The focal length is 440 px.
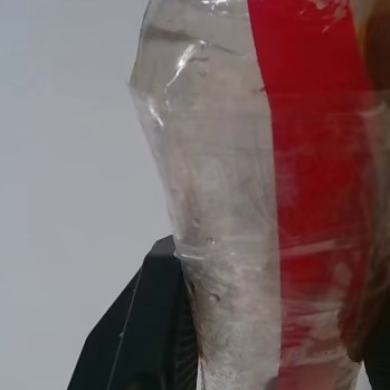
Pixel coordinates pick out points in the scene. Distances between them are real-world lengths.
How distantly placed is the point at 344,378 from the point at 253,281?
0.032m

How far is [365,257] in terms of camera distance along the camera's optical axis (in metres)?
0.062

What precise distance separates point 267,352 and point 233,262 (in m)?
0.019

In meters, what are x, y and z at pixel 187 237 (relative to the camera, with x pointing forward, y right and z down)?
(0.067, -0.001, 0.006)

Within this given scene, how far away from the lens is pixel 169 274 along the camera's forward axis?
0.073 metres

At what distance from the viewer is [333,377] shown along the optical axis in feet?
0.252

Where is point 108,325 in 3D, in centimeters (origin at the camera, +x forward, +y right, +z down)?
(6.7, -1.3, 1.9)

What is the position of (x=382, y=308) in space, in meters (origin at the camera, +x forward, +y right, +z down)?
(0.071, 0.031, 0.019)

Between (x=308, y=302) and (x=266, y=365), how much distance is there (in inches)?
0.65

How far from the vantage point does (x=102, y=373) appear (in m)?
0.062

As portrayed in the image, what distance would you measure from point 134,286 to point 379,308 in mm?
40

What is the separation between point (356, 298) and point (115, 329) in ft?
0.120

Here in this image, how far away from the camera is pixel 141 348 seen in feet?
0.206

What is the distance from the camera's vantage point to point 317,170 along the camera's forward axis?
5.5cm

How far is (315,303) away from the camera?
64 millimetres

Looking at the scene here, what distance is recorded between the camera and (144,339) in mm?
63

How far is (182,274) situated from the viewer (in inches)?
2.88

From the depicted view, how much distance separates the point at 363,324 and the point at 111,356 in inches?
1.59
